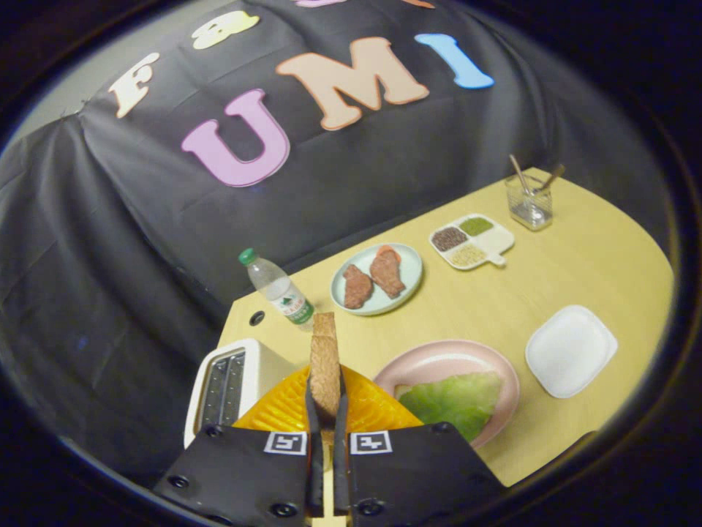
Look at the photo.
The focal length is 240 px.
Point to the green leaf.
Answer:
(453, 401)
At which pixel can you see the white toaster, and how far away, in m?
Answer:
(229, 384), 0.222 metres
Find the depth of the pale plate @ (410, 265).
Answer:
About 0.498 metres from the camera.
